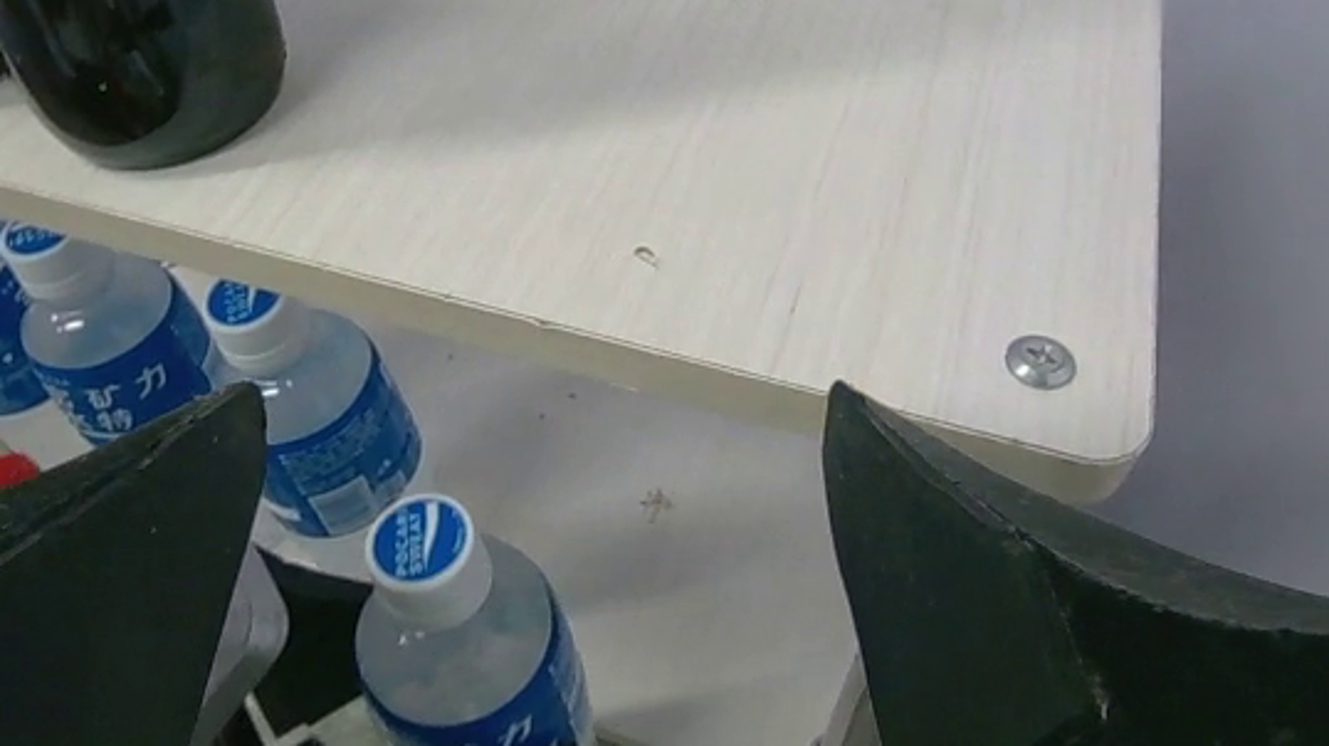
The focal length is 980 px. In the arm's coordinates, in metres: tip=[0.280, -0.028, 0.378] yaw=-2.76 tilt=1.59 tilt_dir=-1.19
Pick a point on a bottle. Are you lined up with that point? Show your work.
Bottle: pixel (468, 665)
Where the gripper would land, going straight down: (556, 494)
Error right in the image ≈ -0.037 m
Error up in the image ≈ 0.010 m (as if seen from straight overhead; perspective puts the point's pixel below the landing spot)
Image right, in the arm's axes = (cos(yaw), sin(yaw)) = (cos(-2.76), sin(-2.76)) = (-0.928, -0.372)
Image up, in the arm's axes = (-sin(yaw), cos(yaw)) = (0.372, -0.928)
Move = error right · image right + error up · image up = -0.037 · (-0.928, -0.372) + 0.010 · (0.372, -0.928) = (0.038, 0.004) m
Target = tip + move = (0.280, -0.028) + (0.038, 0.004) = (0.318, -0.024) m
Length of the move = √(0.038² + 0.004²) = 0.038 m
Lined up (within 0.02 m)? 0.038 ≥ 0.02, so no
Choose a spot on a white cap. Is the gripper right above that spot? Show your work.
White cap: pixel (431, 566)
Where the gripper would land, going straight down: (556, 494)
Error right in the image ≈ -0.042 m
Error up in the image ≈ 0.024 m (as if seen from straight overhead; perspective puts the point's pixel below the landing spot)
Image right, in the arm's axes = (cos(yaw), sin(yaw)) = (cos(-2.76), sin(-2.76)) = (-0.928, -0.372)
Image up, in the arm's axes = (-sin(yaw), cos(yaw)) = (0.372, -0.928)
Move = error right · image right + error up · image up = -0.042 · (-0.928, -0.372) + 0.024 · (0.372, -0.928) = (0.048, -0.007) m
Target = tip + move = (0.280, -0.028) + (0.048, -0.007) = (0.328, -0.035) m
Length of the move = √(0.048² + (-0.007)²) = 0.049 m
Lined up (within 0.02 m)? 0.049 ≥ 0.02, so no
